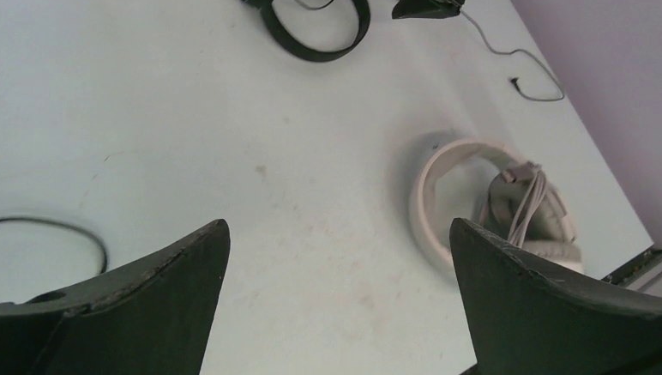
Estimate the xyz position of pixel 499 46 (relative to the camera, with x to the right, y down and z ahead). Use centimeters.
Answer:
(30.1, -25.1, 64.0)

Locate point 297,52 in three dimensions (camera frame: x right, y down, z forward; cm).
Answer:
(-4.1, -16.4, 44.9)

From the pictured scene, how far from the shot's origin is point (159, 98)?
37.4cm

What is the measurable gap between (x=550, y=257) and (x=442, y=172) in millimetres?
145

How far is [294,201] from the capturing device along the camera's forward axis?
38.6cm

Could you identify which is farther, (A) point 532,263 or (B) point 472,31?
(B) point 472,31

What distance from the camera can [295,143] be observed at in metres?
0.412

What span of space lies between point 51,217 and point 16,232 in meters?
0.024

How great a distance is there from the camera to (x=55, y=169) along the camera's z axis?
0.317 m

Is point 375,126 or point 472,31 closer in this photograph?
point 375,126

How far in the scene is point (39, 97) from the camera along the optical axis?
33.4 centimetres

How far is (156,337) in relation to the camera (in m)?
0.093

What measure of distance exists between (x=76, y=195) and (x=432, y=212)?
0.351 m

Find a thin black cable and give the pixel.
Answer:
(494, 51)

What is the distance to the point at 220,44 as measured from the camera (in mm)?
426

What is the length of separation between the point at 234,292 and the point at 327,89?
0.858 feet

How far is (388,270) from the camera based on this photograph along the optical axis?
0.395 meters

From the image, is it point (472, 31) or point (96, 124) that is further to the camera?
point (472, 31)
